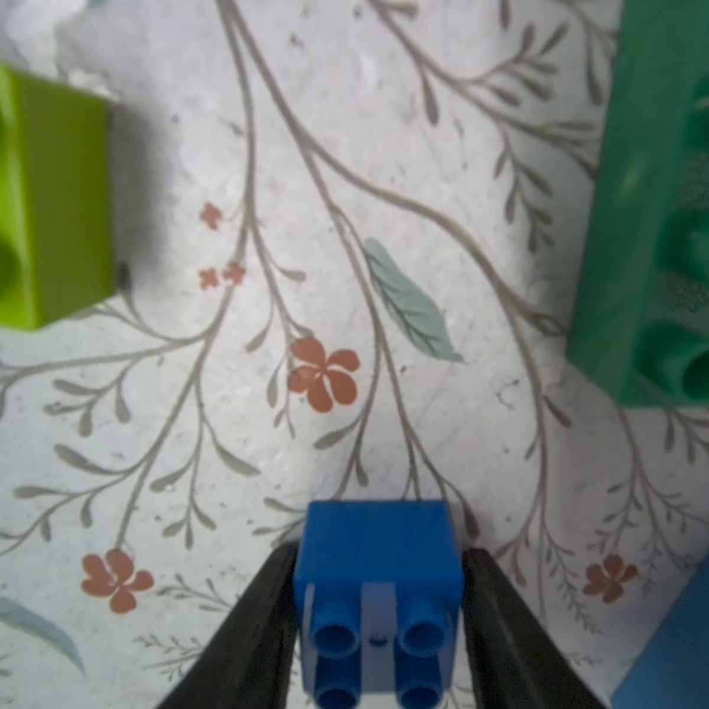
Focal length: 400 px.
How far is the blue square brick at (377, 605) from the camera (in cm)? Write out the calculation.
True size ≈ 3.3 cm
Opposite edges: (296, 605), (459, 605)
Size in the image = 459 − 296 = 163 px
Distance from the camera = focal length × true size / size in the image = 400 × 3.3 / 163 = 8.1 cm
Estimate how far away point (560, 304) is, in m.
0.08
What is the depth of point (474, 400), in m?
0.08
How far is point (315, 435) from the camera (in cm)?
8.6
